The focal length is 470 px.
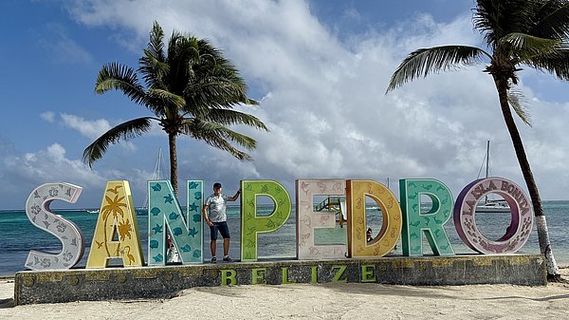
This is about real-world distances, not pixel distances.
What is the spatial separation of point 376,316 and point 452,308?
60.4 inches

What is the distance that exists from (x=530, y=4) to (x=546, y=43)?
95.3 inches

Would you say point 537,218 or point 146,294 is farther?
point 537,218

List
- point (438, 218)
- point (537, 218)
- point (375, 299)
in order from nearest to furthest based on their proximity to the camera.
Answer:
point (375, 299), point (438, 218), point (537, 218)

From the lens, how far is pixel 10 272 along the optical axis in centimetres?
2209

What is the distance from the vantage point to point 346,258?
10.1 meters

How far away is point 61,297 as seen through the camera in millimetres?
9164

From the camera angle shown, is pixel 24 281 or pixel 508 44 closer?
pixel 24 281

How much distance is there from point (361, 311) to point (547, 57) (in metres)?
8.77

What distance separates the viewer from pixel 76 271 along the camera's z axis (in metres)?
9.23

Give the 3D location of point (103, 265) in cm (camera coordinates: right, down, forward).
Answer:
(-365, 213, 951)

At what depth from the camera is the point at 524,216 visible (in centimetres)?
1061

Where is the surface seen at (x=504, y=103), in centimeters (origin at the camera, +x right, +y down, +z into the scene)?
(577, -150, 1238)

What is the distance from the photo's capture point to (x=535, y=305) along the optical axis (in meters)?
8.41

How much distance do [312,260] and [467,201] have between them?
366cm

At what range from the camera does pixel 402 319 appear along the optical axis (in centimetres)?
741

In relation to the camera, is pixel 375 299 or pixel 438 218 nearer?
pixel 375 299

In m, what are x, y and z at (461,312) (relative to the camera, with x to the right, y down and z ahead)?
(2.93, 2.53, 7.80)

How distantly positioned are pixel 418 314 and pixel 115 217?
20.0 ft

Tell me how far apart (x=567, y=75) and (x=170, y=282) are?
11.2m

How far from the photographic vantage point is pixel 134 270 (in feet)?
30.8

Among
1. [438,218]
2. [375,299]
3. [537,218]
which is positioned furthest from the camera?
[537,218]

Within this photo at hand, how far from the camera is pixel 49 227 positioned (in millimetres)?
9422
